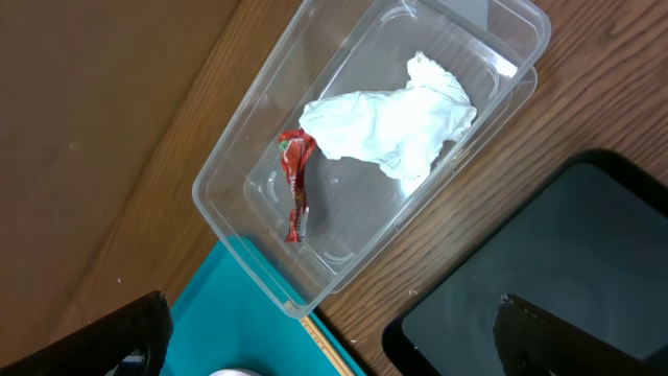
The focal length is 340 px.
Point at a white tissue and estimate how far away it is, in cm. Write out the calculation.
Pixel: (386, 128)
Edges: (330, 158), (466, 95)
Size in the image = √((466 − 330)² + (158 − 95)²) = 150 px
Physical size ≈ 15.6 cm
Distance from the camera = focal length × physical size ÷ size in the image = 340 × 15.6 ÷ 150 = 35.4 cm
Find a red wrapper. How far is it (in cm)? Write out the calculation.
Pixel: (297, 144)
Edges: (297, 130), (297, 241)
Size in the image = 241 − 130 = 111 px
Physical size ≈ 13.2 cm
Distance from the camera = focal length × physical size ÷ size in the image = 340 × 13.2 ÷ 111 = 40.4 cm
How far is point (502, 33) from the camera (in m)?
0.30
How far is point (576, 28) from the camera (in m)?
0.30
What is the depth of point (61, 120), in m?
0.41
